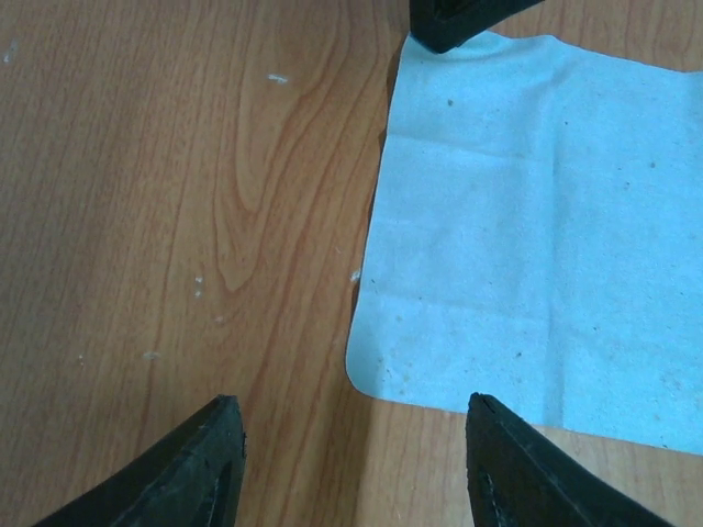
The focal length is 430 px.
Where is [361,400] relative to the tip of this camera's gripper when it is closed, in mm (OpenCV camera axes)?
(3, 5, 31)

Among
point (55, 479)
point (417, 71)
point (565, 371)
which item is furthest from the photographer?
point (417, 71)

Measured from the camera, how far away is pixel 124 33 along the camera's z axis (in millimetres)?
148

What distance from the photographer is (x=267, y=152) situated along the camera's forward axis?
143mm

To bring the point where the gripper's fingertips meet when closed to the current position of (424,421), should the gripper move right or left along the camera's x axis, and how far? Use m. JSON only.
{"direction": "right", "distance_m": 0.021}

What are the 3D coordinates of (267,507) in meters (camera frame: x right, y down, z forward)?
(-0.022, 0.066, 0.116)

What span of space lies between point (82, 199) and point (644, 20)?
0.224 m

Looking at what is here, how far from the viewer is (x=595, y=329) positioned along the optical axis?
0.457ft

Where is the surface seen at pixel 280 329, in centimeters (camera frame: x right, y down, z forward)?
(-2.0, 1.9, 12.9)

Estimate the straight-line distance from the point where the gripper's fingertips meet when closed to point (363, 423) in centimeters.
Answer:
3.2

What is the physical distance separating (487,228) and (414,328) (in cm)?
4.3

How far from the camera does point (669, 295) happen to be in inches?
5.72

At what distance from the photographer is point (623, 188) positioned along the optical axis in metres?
0.154

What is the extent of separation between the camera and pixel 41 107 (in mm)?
138

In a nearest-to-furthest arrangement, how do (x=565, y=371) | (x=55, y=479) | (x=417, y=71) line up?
(x=55, y=479)
(x=565, y=371)
(x=417, y=71)

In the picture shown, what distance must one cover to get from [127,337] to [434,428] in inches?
3.67

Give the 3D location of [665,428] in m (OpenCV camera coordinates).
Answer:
(0.100, 0.052, 0.134)

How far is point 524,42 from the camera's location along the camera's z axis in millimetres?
165

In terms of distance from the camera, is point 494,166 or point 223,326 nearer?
point 223,326

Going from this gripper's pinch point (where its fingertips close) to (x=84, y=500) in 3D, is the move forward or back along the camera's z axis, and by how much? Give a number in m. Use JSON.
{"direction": "back", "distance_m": 0.038}

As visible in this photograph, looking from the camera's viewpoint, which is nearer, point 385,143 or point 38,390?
point 38,390

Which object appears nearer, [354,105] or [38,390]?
[38,390]

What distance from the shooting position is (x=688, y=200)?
0.511 feet

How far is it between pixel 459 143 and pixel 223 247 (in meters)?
0.088

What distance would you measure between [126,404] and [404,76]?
14.0 cm

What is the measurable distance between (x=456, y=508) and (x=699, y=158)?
15.5 centimetres

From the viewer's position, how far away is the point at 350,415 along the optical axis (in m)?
0.125
